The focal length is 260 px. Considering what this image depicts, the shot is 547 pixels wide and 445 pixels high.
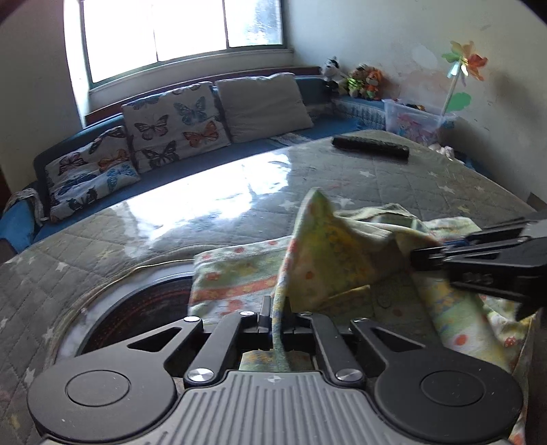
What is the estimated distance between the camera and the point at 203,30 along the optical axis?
1.763 meters

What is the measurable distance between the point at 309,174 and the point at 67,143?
1.614 meters

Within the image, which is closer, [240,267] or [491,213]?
[240,267]

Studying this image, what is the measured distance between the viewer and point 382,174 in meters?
0.377

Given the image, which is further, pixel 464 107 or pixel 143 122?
pixel 143 122

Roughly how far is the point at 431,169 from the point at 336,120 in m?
1.537

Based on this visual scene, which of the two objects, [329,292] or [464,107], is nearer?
[329,292]

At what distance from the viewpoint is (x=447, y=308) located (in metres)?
0.166

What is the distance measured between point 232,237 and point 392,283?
0.571ft

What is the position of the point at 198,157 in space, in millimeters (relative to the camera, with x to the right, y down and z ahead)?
(-455, -469, 1398)

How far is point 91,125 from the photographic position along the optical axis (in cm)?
123.5

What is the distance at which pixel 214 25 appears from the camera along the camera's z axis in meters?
1.773

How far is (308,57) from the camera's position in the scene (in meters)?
1.995

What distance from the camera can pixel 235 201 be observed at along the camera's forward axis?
339mm

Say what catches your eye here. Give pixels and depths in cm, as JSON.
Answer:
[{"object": "printed garment", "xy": [325, 253], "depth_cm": 19.0}, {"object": "quilted counter", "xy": [212, 219], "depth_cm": 31.1}]

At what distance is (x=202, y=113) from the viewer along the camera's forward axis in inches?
54.59

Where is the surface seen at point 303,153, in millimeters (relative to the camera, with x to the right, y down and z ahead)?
(52, -159, 459)

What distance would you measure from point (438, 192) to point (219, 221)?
32.3 centimetres
